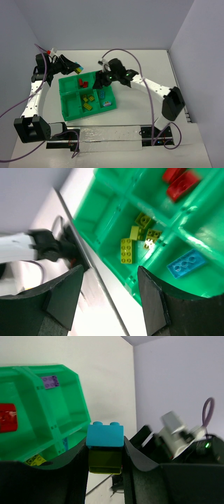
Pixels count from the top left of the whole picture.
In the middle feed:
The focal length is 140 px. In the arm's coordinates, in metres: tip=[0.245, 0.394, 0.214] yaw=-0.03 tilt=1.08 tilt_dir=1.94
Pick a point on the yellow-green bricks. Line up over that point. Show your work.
Yellow-green bricks: at (126, 251)
Going straight down, the gripper lands at: (155, 265)
Gap right in the image ≈ -0.090 m
Gap up in the image ≈ 0.034 m
Image right, in the arm's axes = (cos(yaw), sin(yaw)) = (cos(-0.03), sin(-0.03)) = (1.000, -0.030)
Image up, in the arm's axes = (-sin(yaw), cos(yaw)) = (0.030, 1.000)
Move = gap right × image right + gap up × image up = -0.090 × (1.000, -0.030) + 0.034 × (0.030, 1.000) = (-0.089, 0.037) m
New position = tip + move = (0.245, 0.394) + (-0.089, 0.037) = (0.156, 0.431) m
Length of the move = √((-0.089)² + 0.037²) = 0.096 m
Lined up to begin with (within 0.02 m)? 0.096 ≥ 0.02, so no
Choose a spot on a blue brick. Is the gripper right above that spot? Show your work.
Blue brick: at (185, 263)
Going straight down, the gripper lands at: (155, 265)
Gap right in the image ≈ 0.044 m
Gap up in the image ≈ 0.003 m
Image right, in the arm's axes = (cos(yaw), sin(yaw)) = (cos(-0.03), sin(-0.03)) = (1.000, -0.030)
Image up, in the arm's axes = (-sin(yaw), cos(yaw)) = (0.030, 1.000)
Move = gap right × image right + gap up × image up = 0.044 × (1.000, -0.030) + 0.003 × (0.030, 1.000) = (0.044, 0.002) m
New position = tip + move = (0.245, 0.394) + (0.044, 0.002) = (0.289, 0.396) m
Length of the move = √(0.044² + 0.002²) = 0.044 m
Lined up (within 0.02 m)? 0.044 ≥ 0.02, so no
